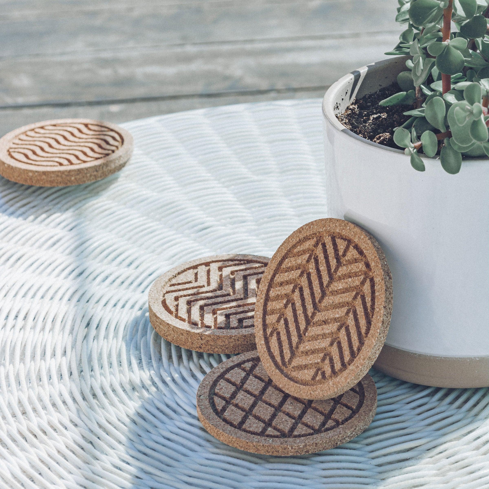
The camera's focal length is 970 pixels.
**Is the round cork coaster located at x=324, y=309's width bigger than 24 cm? Answer yes or no.**
no

**Can u tell how long the cork coaster located at x=278, y=411 is
(in cm)**
9.5 cm

**i need the depth for the cork coaster located at x=278, y=411
(in cm)**
53.2 cm

